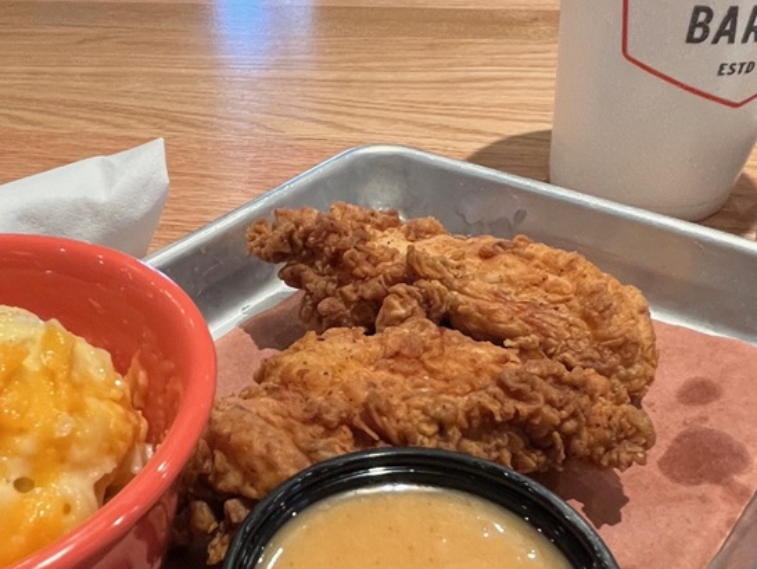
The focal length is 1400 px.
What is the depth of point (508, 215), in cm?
38.4
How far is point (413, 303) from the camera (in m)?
0.322
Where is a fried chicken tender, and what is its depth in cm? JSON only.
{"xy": [402, 412], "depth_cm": 28.9}
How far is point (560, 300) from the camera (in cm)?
32.0
